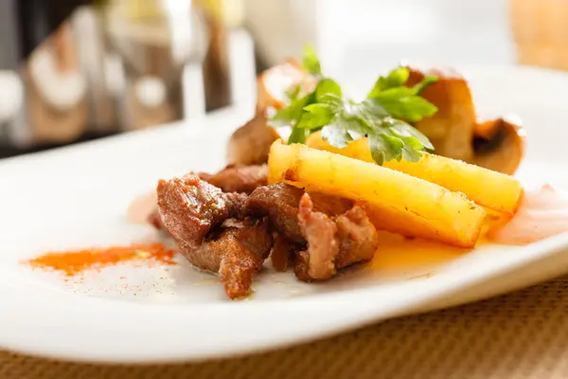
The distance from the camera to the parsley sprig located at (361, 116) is 45.3 cm.
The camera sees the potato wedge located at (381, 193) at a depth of 41.9 cm.
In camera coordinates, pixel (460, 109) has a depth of 48.6 cm.
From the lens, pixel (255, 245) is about 42.8 cm away.
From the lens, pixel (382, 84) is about 47.1 cm away.
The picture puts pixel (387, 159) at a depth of 43.5 cm.
